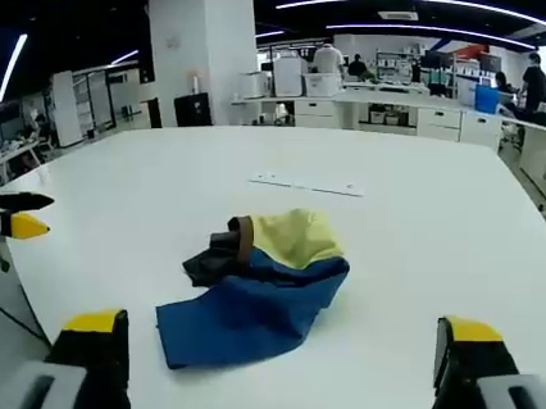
farther from lens, point 372,268 or point 253,137 = Point 253,137.
farther from lens, point 471,250 or point 258,69 = Point 258,69.
farther from lens, point 353,310 or point 164,201 = Point 164,201.
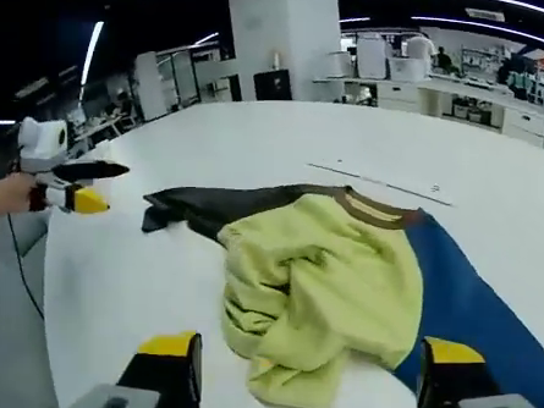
farther from lens, point 364,231 or point 302,14 = Point 302,14.
farther from lens, point 287,77 or point 380,86 = Point 287,77.
farther from lens, point 333,299 or point 218,298 = Point 218,298.
